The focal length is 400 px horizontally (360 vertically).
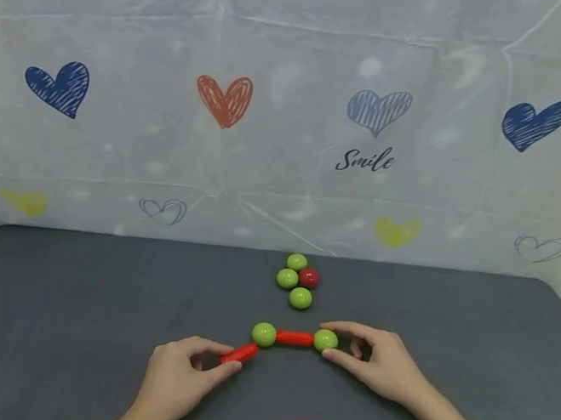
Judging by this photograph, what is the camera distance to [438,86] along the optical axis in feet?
1.72

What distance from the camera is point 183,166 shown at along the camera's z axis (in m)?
0.60

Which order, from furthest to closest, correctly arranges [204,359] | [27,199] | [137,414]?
[27,199], [204,359], [137,414]

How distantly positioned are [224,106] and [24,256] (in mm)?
449

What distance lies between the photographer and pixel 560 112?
0.54 metres

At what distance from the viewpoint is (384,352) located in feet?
1.70

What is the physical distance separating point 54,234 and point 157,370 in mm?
410

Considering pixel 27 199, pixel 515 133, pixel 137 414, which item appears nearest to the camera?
pixel 137 414

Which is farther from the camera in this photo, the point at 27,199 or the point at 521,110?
the point at 27,199

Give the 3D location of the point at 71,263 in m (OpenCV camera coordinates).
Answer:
(-0.354, 0.101, 0.657)

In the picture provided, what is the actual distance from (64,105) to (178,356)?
1.265 ft

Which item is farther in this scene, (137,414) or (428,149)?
(428,149)

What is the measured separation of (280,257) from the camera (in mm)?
713

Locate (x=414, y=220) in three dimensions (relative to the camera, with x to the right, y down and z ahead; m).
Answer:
(0.217, 0.019, 0.679)

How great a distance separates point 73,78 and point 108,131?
89mm

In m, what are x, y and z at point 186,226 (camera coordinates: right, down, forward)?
(-0.164, 0.032, 0.693)

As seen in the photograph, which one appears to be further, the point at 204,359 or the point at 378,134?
the point at 378,134

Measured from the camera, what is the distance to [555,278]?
2.293 feet

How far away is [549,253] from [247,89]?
0.56m

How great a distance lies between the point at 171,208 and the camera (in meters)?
0.66

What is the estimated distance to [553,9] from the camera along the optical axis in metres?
0.47

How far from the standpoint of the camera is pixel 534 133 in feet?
1.84

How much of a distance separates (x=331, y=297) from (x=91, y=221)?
1.419ft
